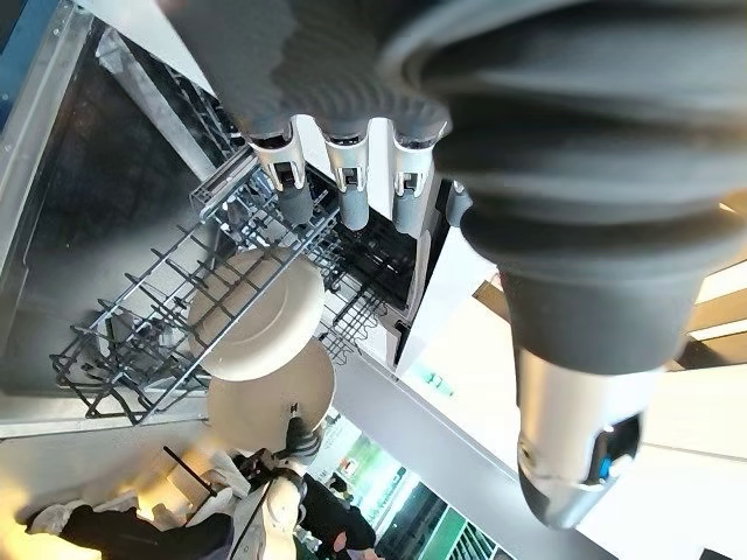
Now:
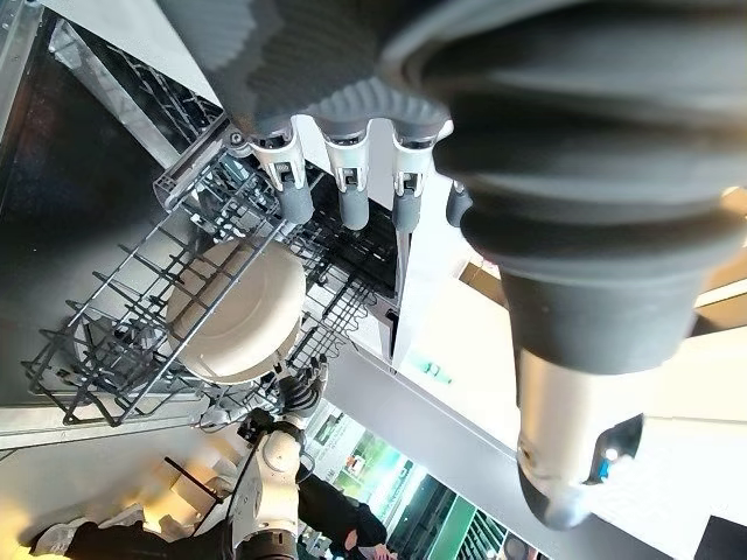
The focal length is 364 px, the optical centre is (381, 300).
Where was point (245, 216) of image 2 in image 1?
[270, 226]
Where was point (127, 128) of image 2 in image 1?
[161, 132]
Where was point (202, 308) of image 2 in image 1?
[226, 315]
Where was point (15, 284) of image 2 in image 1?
[48, 278]
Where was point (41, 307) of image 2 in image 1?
[71, 302]
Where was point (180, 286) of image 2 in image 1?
[203, 290]
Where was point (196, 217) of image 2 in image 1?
[225, 226]
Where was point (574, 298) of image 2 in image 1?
on the gripper
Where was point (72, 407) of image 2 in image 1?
[96, 402]
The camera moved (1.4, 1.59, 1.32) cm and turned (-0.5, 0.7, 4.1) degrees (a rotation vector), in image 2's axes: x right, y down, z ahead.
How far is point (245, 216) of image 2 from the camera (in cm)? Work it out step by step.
Same point in image 1: (270, 226)
Lens distortion: small
Without the rotation = (270, 226) rotated by (0.5, -0.7, -4.1) degrees = (260, 231)
Shift in x = 260 - 245 = 15 px
Pixels from centre = 260 - 381 = -121 px
Depth = (focal length * move right - pixels from centre * move ahead) / shift = (364 * 1.4 - (-121) * 1.32) / 15 = (509.6 - (-159.72)) / 15 = 669.32 / 15 = 44.6 cm
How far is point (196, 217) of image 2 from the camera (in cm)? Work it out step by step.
Same point in image 1: (225, 226)
Lens distortion: small
Without the rotation = (225, 226) rotated by (0.5, -0.7, -4.1) degrees = (214, 234)
Shift in x = 214 - 196 = 18 px
Pixels from centre = 214 - 381 = -167 px
Depth = (focal length * move right - pixels from centre * move ahead) / shift = (364 * 1.4 - (-167) * 1.32) / 18 = (509.6 - (-220.44)) / 18 = 730.04 / 18 = 40.6 cm
